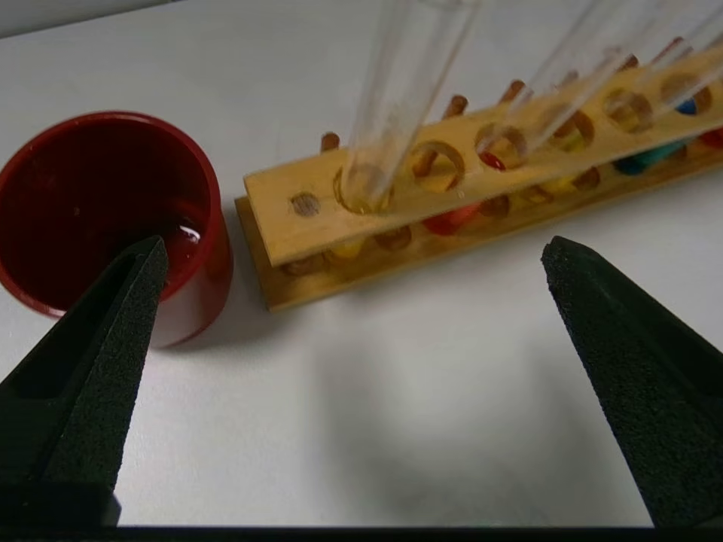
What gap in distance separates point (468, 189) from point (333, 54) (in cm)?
17.5

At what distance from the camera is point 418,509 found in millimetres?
234

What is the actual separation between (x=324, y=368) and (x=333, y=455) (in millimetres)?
42

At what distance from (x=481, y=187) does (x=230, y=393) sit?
0.153 meters

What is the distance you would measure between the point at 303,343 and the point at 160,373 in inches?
2.90

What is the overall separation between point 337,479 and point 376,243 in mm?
120

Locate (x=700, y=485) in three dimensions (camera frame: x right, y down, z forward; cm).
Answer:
(5.0, 3.2, 7.6)

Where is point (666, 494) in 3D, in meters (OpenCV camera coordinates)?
(0.049, 0.036, 0.084)

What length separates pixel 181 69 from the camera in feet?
0.966

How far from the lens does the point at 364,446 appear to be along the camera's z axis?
240mm

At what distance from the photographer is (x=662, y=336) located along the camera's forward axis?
90 mm

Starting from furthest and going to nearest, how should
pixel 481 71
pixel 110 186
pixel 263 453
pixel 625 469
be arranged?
pixel 481 71
pixel 625 469
pixel 263 453
pixel 110 186

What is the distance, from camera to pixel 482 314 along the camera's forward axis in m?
0.271

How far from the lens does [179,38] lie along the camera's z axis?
0.989 ft

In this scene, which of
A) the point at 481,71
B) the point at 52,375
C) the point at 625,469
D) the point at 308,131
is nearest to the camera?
the point at 52,375

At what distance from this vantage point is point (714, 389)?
8.0 centimetres

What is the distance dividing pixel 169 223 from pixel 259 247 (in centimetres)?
4.8

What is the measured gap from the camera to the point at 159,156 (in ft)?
0.638

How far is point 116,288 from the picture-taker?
96 millimetres

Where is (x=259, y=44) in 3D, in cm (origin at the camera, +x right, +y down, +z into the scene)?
(-6.7, -14.8, 30.8)

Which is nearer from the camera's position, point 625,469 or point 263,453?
point 263,453

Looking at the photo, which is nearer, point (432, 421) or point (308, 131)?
point (432, 421)

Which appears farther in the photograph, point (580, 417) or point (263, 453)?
point (580, 417)
